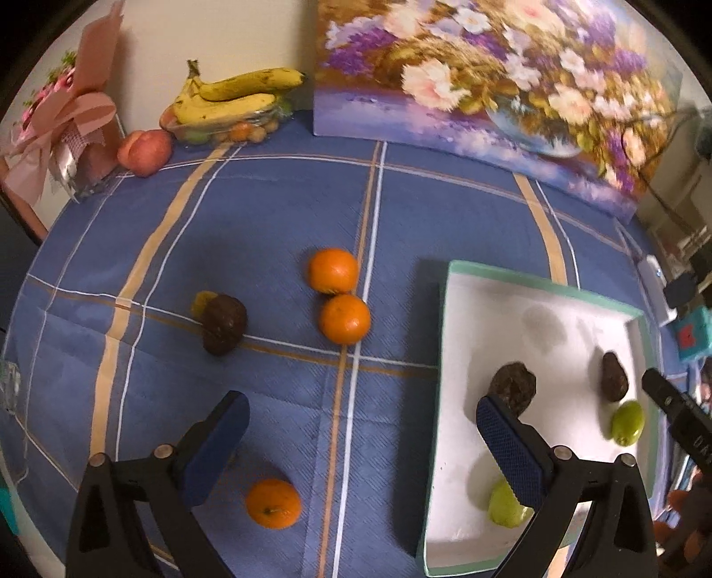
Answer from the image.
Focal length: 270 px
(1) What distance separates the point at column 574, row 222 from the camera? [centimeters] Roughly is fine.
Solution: The point at column 574, row 222 is at a depth of 28 centimetres.
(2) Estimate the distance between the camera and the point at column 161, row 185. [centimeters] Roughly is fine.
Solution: Measured from the camera, the point at column 161, row 185 is 27 centimetres away.
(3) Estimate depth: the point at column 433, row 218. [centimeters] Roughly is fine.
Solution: Measured from the camera, the point at column 433, row 218 is 26 centimetres away.
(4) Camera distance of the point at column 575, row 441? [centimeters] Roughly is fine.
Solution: In camera coordinates, the point at column 575, row 441 has a depth of 17 centimetres.
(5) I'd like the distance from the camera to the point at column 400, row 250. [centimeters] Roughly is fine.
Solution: From where the picture was taken, the point at column 400, row 250 is about 24 centimetres away.
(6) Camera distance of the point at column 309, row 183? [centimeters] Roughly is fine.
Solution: Looking through the camera, the point at column 309, row 183 is about 27 centimetres away.
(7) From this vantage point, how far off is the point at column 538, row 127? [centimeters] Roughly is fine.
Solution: The z-distance from the camera to the point at column 538, row 127 is 25 centimetres.
